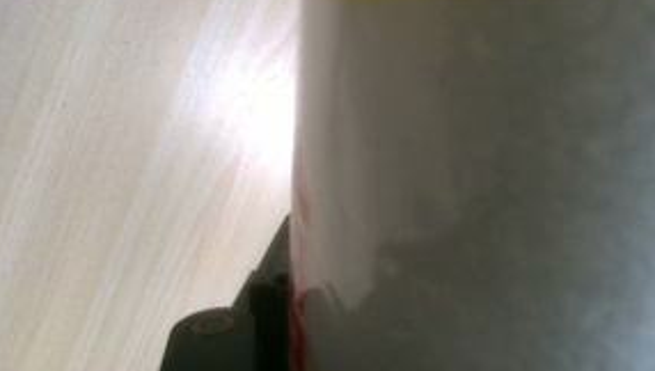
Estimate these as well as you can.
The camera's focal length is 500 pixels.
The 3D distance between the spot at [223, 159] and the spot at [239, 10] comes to 79 mm.
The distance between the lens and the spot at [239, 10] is 252 mm.
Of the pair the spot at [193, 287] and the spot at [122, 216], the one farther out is the spot at [193, 287].
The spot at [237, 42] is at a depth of 258 mm.
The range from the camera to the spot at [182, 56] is 231 mm.
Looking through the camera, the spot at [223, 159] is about 284 mm away.
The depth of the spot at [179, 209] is 267 mm.
